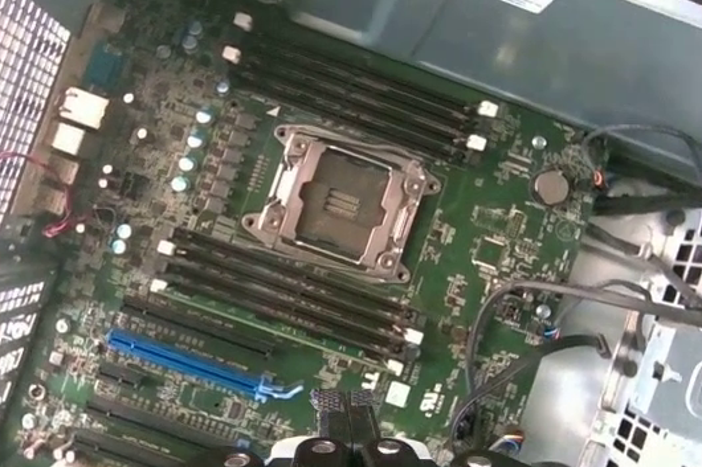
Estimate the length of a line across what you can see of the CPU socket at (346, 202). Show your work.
True size ~ 8.4 cm
Edge pixels: (274, 179), (412, 224)
Size in pixels = sqrt((412 - 274)**2 + (224 - 179)**2) = 145 px
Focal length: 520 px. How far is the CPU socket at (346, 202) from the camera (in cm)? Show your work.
Depth = focal length * true size / size in pixels = 520 * 8.4 / 145 = 30.1 cm
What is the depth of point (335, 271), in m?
0.31
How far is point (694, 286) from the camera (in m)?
0.30
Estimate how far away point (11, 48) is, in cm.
22.5
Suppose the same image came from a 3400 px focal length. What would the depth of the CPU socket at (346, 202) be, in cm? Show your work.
Depth = focal length * true size / size in pixels = 3400 * 8.4 / 145 = 197.0 cm
